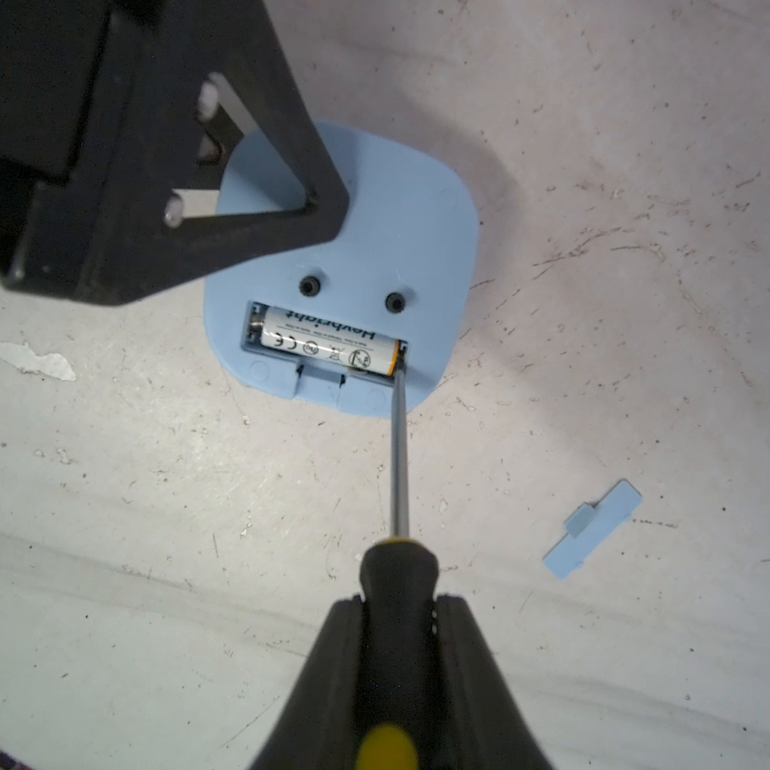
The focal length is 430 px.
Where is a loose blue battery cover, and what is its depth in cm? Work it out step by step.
Pixel: (593, 530)
Edge pixels: (547, 568), (631, 486)
Span in the image = sqrt((631 - 547)^2 + (568 - 486)^2) = 117 px
True span ≈ 5.8 cm
Distance = focal length * true span / span in the image = 430 * 5.8 / 117 = 21.3 cm
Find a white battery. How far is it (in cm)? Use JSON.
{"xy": [326, 339], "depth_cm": 15.4}
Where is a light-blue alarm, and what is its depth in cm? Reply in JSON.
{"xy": [386, 200], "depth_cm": 14.4}
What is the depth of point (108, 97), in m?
0.068
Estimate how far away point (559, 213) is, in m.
0.187
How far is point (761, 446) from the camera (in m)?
0.221
